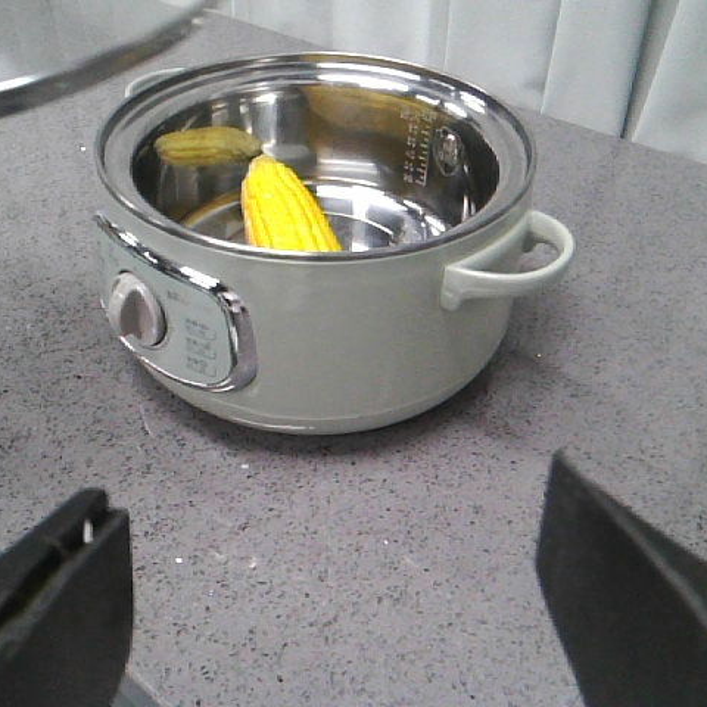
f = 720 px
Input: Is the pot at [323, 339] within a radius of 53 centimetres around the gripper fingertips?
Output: Yes
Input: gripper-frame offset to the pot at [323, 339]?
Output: 0.2 centimetres left / 5.0 centimetres down / 22.0 centimetres forward
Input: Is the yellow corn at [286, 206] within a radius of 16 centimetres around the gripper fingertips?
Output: No
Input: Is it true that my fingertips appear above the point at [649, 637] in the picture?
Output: Yes
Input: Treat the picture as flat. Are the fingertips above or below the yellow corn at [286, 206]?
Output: Below
